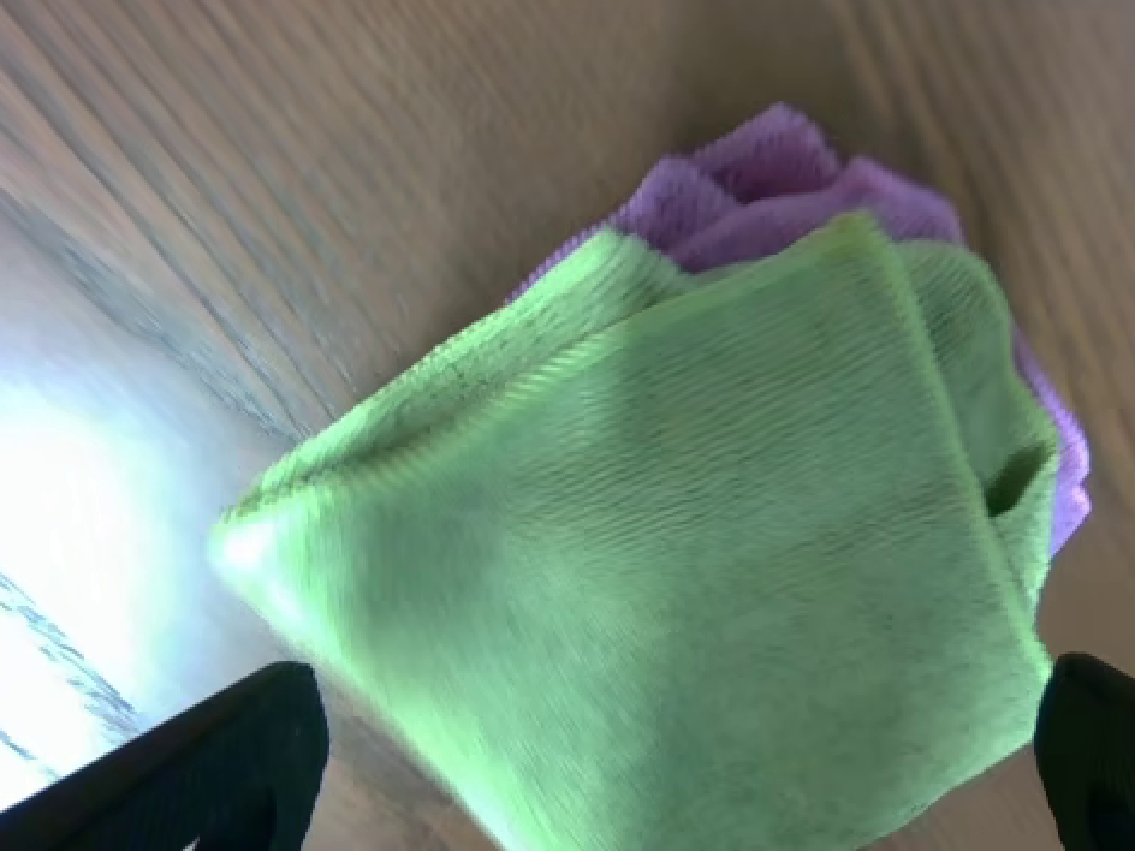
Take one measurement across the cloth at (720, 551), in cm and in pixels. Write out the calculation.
Real size ≈ 15.7 cm
Edge pixels: (429, 763), (1009, 343)
Apparent size = √((1009 − 429)² + (763 − 343)²) = 716 px
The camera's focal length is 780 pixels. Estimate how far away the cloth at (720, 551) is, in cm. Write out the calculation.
Depth = focal length × real size / apparent size = 780 × 15.7 / 716 = 17.1 cm
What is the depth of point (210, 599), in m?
0.179
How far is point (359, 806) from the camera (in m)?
0.195
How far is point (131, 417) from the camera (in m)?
0.170
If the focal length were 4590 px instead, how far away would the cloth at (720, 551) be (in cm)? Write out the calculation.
Depth = focal length × real size / apparent size = 4590 × 15.7 / 716 = 100.6 cm
